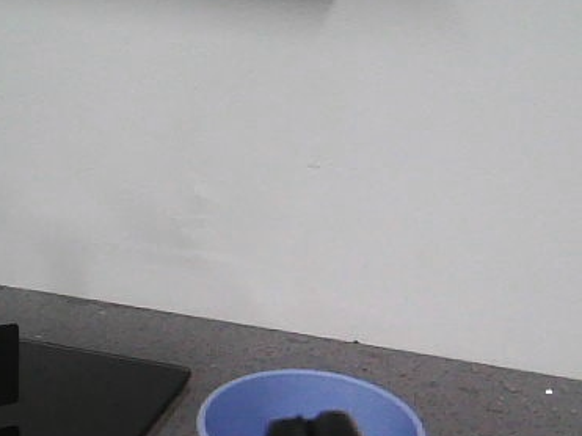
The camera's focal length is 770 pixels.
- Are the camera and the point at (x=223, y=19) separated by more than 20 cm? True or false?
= true
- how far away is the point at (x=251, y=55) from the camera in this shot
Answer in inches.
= 22.3
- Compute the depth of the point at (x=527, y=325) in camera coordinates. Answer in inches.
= 22.9
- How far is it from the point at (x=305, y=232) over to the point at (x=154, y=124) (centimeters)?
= 14.1
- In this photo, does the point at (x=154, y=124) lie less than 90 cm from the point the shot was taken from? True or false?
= true
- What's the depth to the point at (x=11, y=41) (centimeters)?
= 60.1
